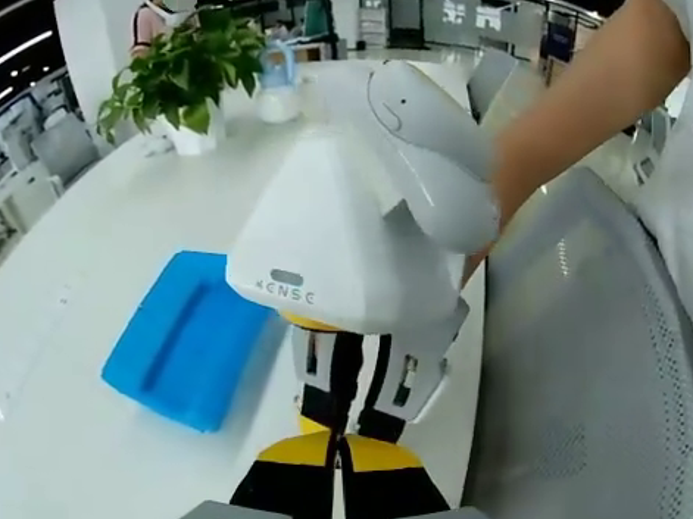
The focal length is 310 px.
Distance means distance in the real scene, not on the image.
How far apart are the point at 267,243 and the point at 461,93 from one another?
105.0 cm

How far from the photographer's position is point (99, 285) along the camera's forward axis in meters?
0.37

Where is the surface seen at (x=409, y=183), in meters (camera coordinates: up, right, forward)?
(0.016, 0.013, 0.063)

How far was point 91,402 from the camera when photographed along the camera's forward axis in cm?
23.7

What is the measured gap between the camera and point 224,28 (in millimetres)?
479

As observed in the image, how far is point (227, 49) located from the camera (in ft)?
1.60

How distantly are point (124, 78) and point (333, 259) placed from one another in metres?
0.74

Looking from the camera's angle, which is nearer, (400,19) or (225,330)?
(225,330)

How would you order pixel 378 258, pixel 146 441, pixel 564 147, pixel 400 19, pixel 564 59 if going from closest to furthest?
pixel 378 258 → pixel 564 147 → pixel 146 441 → pixel 564 59 → pixel 400 19

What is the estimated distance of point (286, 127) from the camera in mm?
688

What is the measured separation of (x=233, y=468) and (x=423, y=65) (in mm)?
1615

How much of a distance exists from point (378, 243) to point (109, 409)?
0.35 metres

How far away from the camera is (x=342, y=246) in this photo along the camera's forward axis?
72 millimetres

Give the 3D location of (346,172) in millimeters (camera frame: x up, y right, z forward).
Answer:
(21, 0, 73)

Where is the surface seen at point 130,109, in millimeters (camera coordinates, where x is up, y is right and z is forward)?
(329, -452, 483)

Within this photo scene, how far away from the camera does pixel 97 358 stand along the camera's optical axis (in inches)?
10.99

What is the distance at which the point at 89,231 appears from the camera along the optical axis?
480 mm

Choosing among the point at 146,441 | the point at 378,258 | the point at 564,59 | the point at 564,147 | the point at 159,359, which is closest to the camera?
the point at 378,258

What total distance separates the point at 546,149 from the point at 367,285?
6.17 inches

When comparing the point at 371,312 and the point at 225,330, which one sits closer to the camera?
the point at 371,312

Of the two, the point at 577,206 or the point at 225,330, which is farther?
the point at 225,330

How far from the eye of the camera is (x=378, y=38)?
512.7cm

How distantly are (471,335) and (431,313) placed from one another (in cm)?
22.4
